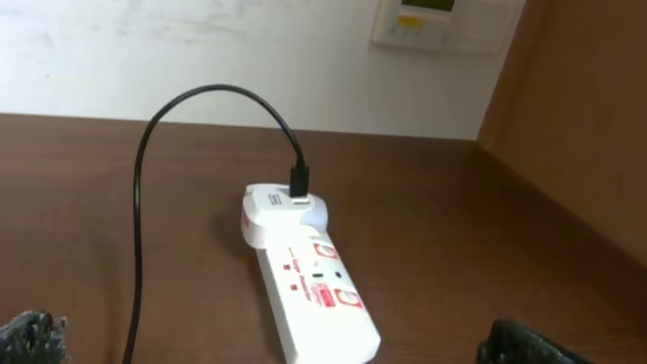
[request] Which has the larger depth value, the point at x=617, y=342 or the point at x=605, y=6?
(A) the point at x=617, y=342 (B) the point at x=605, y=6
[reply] (B)
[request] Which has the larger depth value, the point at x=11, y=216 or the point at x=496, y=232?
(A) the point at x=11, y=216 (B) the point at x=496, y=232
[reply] (B)
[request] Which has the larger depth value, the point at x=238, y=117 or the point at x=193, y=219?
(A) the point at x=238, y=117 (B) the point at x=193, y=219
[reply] (A)
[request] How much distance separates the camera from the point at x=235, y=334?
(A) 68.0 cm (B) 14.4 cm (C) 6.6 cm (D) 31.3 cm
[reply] (D)
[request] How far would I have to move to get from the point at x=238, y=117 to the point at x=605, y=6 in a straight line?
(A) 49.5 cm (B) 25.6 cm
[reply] (A)
